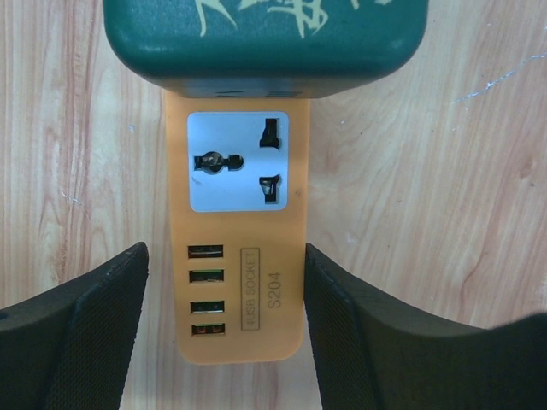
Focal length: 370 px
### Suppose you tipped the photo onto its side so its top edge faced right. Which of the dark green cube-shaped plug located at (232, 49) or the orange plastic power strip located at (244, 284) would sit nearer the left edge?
The orange plastic power strip

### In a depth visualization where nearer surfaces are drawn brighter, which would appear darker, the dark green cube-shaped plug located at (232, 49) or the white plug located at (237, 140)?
The white plug

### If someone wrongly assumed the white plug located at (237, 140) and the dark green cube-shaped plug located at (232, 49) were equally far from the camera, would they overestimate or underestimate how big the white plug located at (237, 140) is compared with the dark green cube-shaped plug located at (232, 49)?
Underestimate

